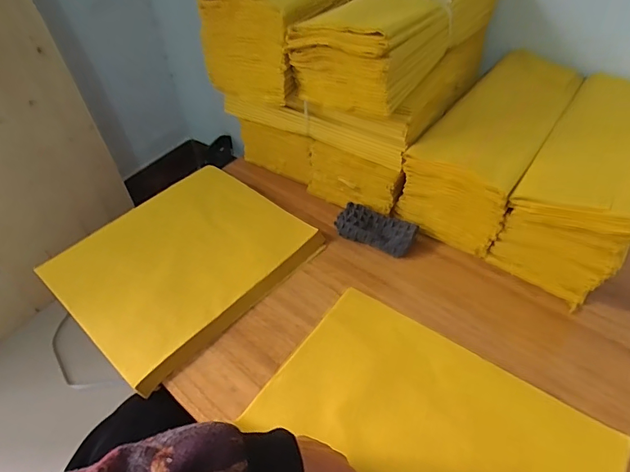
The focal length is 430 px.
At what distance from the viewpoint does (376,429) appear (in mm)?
427

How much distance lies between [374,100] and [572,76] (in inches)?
13.35

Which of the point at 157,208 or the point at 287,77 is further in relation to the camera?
the point at 157,208

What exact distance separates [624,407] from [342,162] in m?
0.43

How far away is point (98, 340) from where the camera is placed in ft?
1.62

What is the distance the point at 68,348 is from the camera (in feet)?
3.28

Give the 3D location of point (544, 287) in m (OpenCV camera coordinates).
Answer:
(0.284, 0.064, 0.533)

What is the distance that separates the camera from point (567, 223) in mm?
459

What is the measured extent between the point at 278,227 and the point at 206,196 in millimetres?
134

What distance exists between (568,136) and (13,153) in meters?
1.03

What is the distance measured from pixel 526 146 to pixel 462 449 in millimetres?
360

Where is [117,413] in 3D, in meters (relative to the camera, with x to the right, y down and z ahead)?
(-0.216, 0.195, 0.472)

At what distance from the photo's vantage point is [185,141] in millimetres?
1369

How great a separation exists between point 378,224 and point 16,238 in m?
0.84

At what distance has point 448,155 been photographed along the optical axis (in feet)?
1.73

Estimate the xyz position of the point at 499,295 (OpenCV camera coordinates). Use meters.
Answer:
(0.228, 0.074, 0.533)

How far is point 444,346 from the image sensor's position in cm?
47.5

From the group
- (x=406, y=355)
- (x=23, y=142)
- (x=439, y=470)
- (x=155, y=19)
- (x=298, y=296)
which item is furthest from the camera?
(x=155, y=19)

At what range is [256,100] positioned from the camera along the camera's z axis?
2.019 ft

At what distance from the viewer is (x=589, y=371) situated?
462mm

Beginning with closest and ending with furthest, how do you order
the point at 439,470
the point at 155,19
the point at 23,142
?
the point at 439,470 < the point at 23,142 < the point at 155,19

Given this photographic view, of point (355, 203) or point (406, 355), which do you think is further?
point (355, 203)
